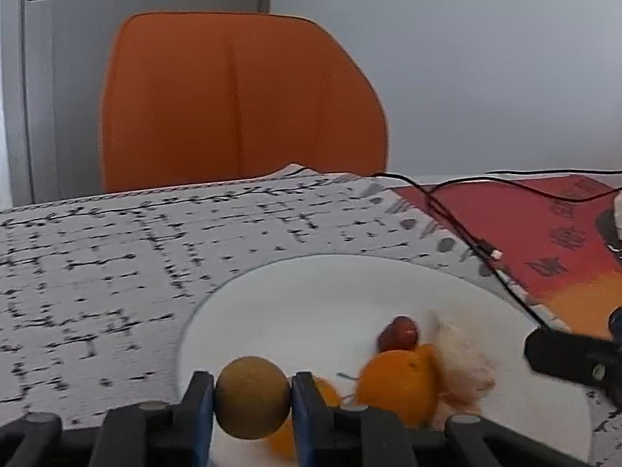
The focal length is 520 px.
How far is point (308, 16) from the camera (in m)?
1.415
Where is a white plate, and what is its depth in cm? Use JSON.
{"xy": [308, 313], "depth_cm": 29.1}
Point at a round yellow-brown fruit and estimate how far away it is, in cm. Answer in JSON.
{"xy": [250, 388], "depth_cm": 13.4}
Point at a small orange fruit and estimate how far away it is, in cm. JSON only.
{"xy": [396, 379], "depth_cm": 22.2}
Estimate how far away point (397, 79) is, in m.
1.149
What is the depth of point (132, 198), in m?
0.450
